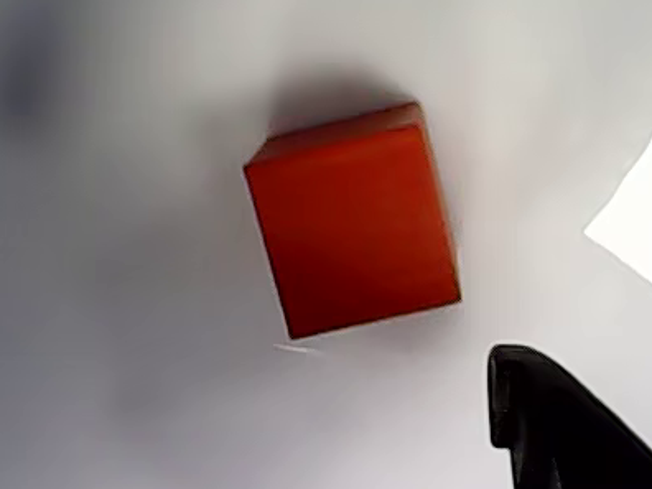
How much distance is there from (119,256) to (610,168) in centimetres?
6.5

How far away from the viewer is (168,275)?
0.118 metres

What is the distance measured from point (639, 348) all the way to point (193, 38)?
0.238 ft

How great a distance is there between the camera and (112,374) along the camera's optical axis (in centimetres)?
12.2

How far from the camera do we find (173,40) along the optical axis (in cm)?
11.1

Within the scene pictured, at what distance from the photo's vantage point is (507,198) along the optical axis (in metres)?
0.113

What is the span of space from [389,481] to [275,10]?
6.6 centimetres

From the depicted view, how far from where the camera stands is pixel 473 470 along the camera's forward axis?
0.123 m

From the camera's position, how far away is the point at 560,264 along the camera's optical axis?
115 mm

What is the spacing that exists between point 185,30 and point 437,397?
5.9 centimetres

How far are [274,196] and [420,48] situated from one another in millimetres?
29

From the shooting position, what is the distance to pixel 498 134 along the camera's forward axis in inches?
4.39

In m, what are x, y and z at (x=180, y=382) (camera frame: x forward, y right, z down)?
(0.122, -0.020, 0.019)

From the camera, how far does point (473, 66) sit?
110mm

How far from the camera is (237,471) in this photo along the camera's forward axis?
12.4cm

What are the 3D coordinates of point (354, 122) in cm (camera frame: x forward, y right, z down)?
(10.6, 0.3, -1.4)

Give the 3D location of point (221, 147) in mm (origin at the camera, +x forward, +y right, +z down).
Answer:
(114, -13, -12)
